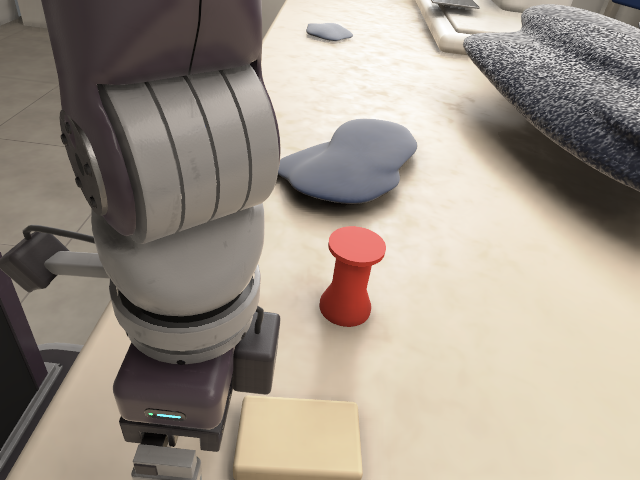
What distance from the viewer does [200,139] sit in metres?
0.153

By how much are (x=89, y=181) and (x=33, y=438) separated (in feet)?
0.909

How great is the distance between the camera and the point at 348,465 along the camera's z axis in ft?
1.083

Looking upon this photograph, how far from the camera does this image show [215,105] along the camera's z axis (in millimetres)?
156

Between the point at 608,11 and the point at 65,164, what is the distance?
10.817 feet

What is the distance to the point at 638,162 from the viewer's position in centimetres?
58.5

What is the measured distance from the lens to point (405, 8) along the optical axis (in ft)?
5.488

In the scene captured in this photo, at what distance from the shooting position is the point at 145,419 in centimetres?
22.3

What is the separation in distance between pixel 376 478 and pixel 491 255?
1.056 feet

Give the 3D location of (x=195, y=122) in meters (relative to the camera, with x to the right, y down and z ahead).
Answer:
(-0.040, -0.038, 0.151)

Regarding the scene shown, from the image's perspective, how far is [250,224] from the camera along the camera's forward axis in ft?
0.670

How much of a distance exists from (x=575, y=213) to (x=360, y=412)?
472 millimetres

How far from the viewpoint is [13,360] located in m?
0.817

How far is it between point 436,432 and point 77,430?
27.3 cm

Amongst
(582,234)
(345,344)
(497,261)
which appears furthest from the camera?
(582,234)

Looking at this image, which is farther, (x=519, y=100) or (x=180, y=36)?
(x=519, y=100)

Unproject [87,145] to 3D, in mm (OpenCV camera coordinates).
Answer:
(-72, -29, 147)

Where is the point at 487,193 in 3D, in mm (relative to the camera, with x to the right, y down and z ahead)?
(244, -68, 690)

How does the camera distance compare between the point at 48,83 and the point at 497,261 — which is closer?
the point at 497,261

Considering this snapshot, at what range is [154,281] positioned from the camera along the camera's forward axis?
18.4 cm

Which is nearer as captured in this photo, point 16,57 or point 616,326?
point 616,326

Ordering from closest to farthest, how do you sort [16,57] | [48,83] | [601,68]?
[601,68] → [48,83] → [16,57]

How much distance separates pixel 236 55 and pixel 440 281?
1.363 feet
